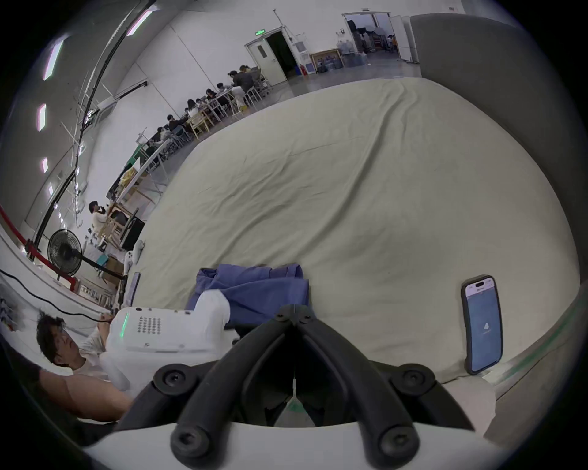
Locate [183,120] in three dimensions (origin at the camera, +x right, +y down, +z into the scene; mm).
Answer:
(-3488, -3625, 3991)

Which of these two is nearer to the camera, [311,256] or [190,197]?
[311,256]

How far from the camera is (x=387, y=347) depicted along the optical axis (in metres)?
0.195

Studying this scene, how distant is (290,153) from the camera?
21.22 inches

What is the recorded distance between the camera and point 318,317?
0.258 metres

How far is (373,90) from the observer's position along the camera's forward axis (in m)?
0.647

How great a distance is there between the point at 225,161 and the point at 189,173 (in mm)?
380

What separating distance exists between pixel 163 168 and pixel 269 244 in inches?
59.17

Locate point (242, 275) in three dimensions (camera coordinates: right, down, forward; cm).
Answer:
(-9.3, 7.2, 30.0)

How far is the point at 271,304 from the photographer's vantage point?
0.651ft

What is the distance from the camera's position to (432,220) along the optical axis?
0.844 ft

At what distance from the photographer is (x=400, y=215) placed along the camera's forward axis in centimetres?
29.1

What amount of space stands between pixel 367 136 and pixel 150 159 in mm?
1447

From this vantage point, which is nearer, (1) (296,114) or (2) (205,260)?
(2) (205,260)

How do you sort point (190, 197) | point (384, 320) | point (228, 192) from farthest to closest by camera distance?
1. point (190, 197)
2. point (228, 192)
3. point (384, 320)

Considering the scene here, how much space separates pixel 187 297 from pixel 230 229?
219mm

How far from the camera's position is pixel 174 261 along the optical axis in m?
0.497

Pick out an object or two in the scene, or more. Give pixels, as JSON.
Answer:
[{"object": "grey upholstered headboard", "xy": [497, 79]}, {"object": "phone", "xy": [482, 322]}]
